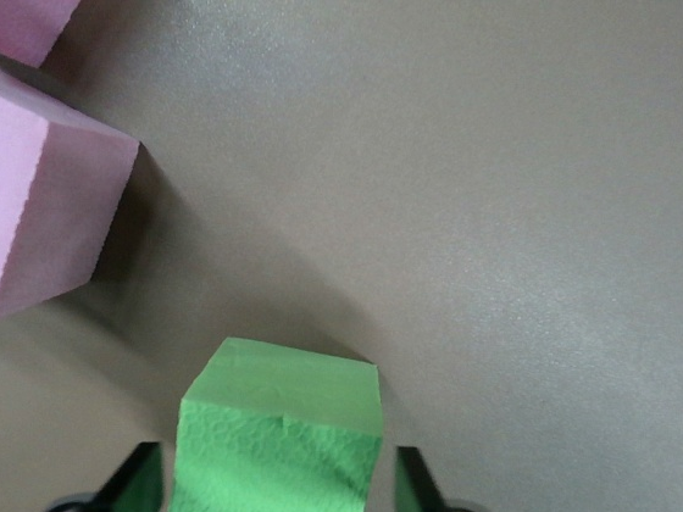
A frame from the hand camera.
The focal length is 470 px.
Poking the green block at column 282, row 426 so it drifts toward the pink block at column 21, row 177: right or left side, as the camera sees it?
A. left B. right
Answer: B. right
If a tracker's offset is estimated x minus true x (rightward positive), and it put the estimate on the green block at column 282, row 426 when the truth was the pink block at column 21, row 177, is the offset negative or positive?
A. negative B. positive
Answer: B. positive
